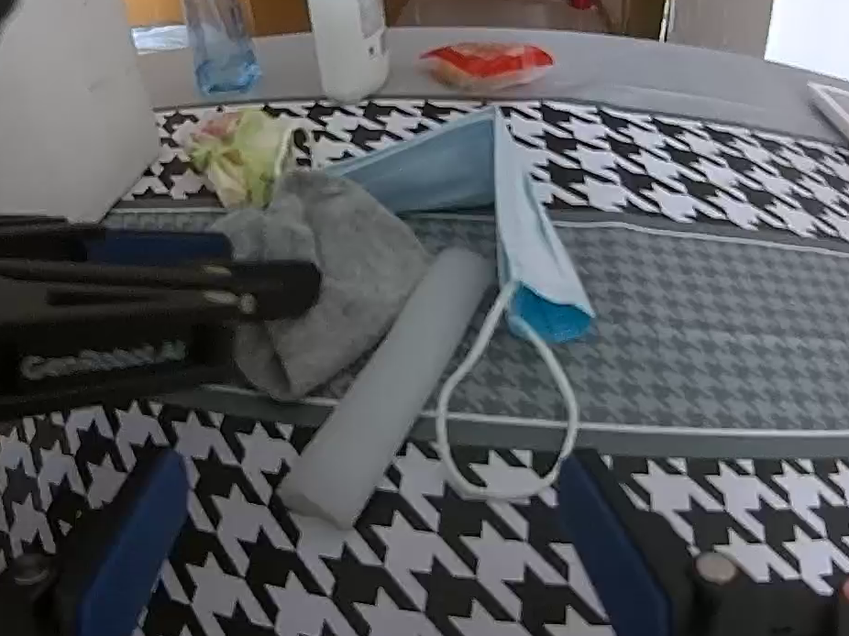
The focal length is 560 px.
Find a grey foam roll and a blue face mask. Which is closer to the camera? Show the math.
Grey foam roll: pixel (336, 472), depth ~ 14.7 cm
Blue face mask: pixel (468, 161), depth ~ 22.5 cm
Compare the depths: 14.7 < 22.5
Closer to the camera: grey foam roll
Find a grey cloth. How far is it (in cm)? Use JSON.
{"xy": [321, 220], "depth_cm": 20.6}
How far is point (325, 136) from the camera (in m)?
0.31
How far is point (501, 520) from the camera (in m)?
0.14
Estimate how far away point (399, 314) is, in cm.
19.2
